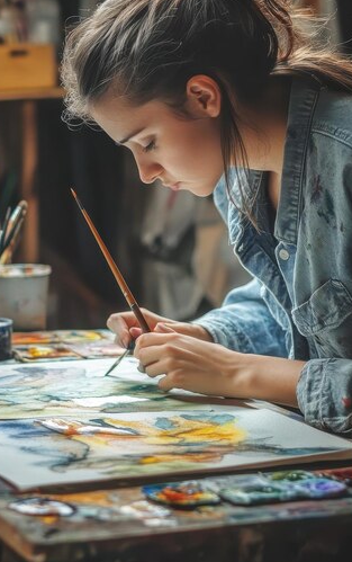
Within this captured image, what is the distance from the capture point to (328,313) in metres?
1.56

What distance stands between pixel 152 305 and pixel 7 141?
77cm

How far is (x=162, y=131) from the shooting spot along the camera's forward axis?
1.61 metres

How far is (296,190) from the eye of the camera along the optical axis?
159 cm

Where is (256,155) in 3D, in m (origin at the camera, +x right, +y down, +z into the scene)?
(0.12, -0.18, 1.68)

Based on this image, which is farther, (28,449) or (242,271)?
(242,271)

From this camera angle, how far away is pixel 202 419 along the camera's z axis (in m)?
1.45

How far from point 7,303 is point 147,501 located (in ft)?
3.59

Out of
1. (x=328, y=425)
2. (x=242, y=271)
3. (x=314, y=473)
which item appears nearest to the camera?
(x=314, y=473)

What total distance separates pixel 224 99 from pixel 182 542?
0.78m

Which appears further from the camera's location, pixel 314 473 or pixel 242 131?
pixel 242 131

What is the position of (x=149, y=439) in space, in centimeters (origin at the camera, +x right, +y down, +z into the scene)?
(-3, 18, 134)

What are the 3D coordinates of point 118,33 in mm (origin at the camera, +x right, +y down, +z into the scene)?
(-79, -342, 1612)

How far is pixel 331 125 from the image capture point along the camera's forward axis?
1553 millimetres

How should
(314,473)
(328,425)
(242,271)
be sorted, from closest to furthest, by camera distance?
(314,473), (328,425), (242,271)

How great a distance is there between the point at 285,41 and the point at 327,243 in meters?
0.33

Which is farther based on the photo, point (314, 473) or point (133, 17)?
point (133, 17)

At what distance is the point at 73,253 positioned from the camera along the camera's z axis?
416 centimetres

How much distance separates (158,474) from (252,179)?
2.43ft

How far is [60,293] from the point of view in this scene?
13.7 ft

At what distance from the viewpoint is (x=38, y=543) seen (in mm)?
975

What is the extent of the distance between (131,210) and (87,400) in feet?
8.72

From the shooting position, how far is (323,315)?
1567 mm
